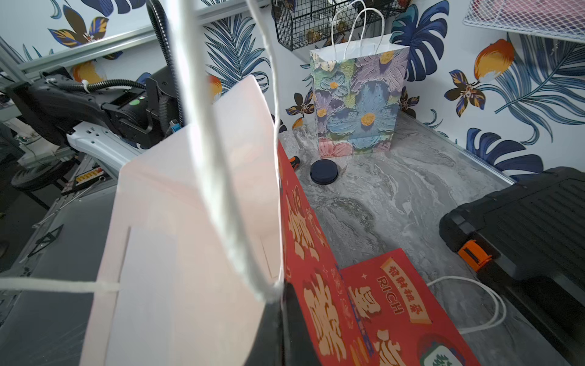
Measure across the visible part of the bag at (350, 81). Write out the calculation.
Actual span ≈ 21.4 cm
Edge pixels: (313, 85), (404, 77)
Span in the image = √((404 − 313)² + (85 − 77)²) = 91 px
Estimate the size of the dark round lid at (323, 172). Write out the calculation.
Actual span ≈ 7.8 cm
Edge pixels: (310, 172), (338, 172)
Span in the image = 338 − 310 = 28 px
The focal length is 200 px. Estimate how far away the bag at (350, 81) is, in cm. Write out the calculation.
Distance = focal length × actual span ÷ span in the image = 200 × 21.4 ÷ 91 = 47.0 cm
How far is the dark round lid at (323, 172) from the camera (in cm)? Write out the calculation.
Distance = focal length × actual span ÷ span in the image = 200 × 7.8 ÷ 28 = 55.7 cm
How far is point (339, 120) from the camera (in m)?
0.572
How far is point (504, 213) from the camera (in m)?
0.363
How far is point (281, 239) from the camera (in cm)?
9.9
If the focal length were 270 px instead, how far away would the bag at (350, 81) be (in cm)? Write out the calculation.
Distance = focal length × actual span ÷ span in the image = 270 × 21.4 ÷ 91 = 63.5 cm
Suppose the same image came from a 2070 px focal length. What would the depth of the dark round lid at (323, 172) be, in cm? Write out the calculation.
Distance = focal length × actual span ÷ span in the image = 2070 × 7.8 ÷ 28 = 576.6 cm
